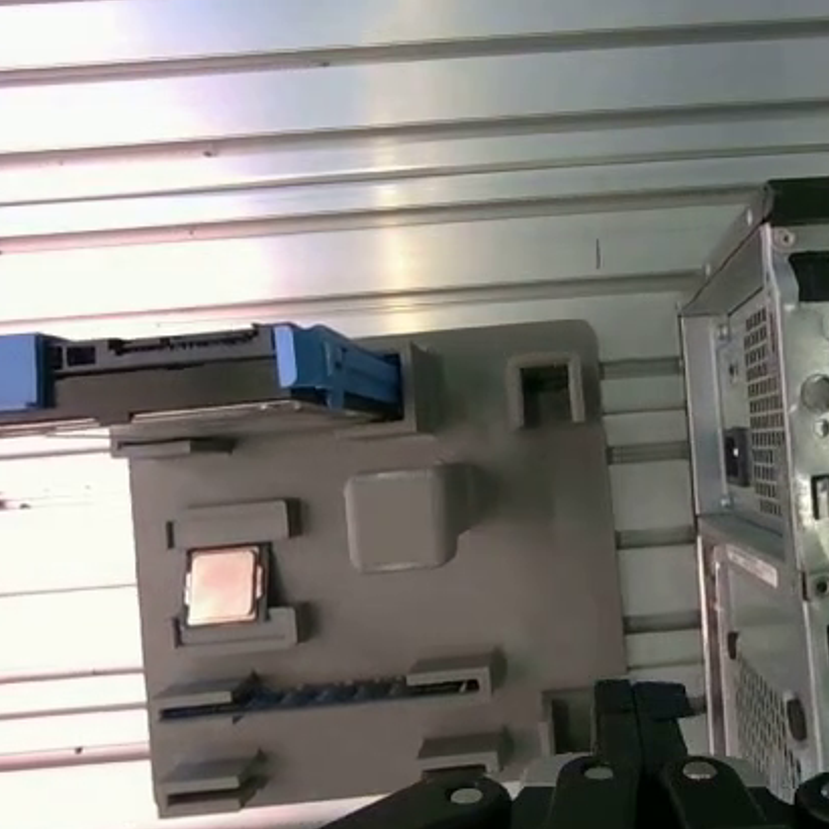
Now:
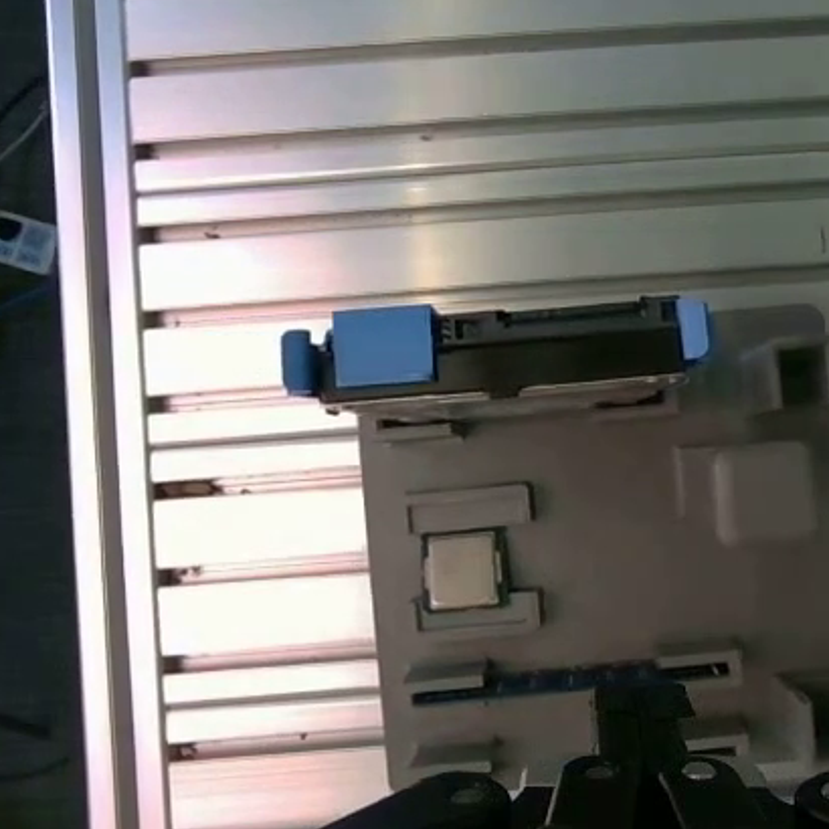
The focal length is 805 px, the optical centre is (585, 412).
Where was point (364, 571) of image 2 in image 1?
[136, 585]
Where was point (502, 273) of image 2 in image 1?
[287, 289]
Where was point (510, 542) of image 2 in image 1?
[275, 557]
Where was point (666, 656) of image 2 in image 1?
[417, 672]
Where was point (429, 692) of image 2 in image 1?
[176, 708]
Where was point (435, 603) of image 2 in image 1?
[194, 619]
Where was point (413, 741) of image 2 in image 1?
[174, 755]
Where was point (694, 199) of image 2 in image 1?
[470, 214]
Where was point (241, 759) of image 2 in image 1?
[14, 772]
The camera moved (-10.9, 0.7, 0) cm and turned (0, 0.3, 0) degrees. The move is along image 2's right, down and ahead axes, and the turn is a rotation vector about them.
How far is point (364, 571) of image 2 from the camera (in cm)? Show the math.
In image 1: (136, 585)
Lens distortion: small
Without the rotation = (136, 585) rotated by (0, -0.3, 0) degrees = (130, 586)
Shift in x = 130 - 364 = -234 px
Pixels from centre = 130 - 585 = -455 px
Depth = (focal length * move right - pixels from centre * move ahead) / shift = (805 * (-10.9) - (-455) * 0) / (-234) = (-8774.5 - 0) / (-234) = -8774.5 / (-234) = 37.5 cm
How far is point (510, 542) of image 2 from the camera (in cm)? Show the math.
In image 1: (275, 557)
Lens distortion: small
Without the rotation = (275, 557) rotated by (0, -0.3, 0) degrees = (270, 557)
Shift in x = 270 - 510 = -240 px
Pixels from centre = 270 - 585 = -315 px
Depth = (focal length * move right - pixels from centre * move ahead) / shift = (805 * (-10.9) - (-315) * 0) / (-240) = (-8774.5 - 0) / (-240) = -8774.5 / (-240) = 36.6 cm
